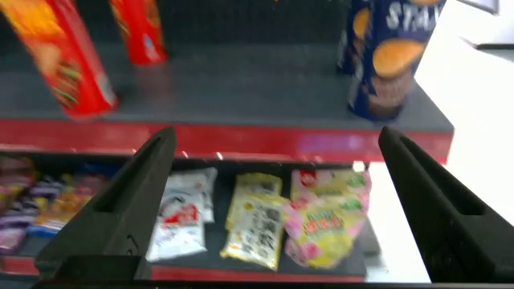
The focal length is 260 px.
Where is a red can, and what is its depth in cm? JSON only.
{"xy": [136, 12], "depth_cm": 41.9}
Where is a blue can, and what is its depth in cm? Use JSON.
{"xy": [402, 18], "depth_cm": 24.4}
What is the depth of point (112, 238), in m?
0.07
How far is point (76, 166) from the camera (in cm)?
82.8
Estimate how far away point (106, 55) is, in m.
0.51
